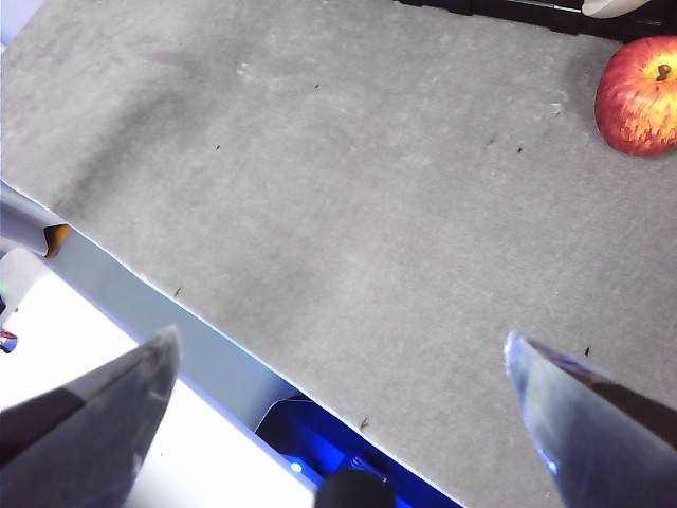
- What is the lateral distance, with direction, from the gripper tips to the apple at (636, 103)? No need to be exact. Spell it out.
- Nineteen centimetres right
- Suppose you drive the end effector forward by 9.2 centimetres. Would you still come up short of the apple at (636, 103)?
- Yes
- on the wrist cam picture how far up or down is the apple at (636, 103) from where the fingers aim
No need to be exact. Spell it out.
- Five centimetres up
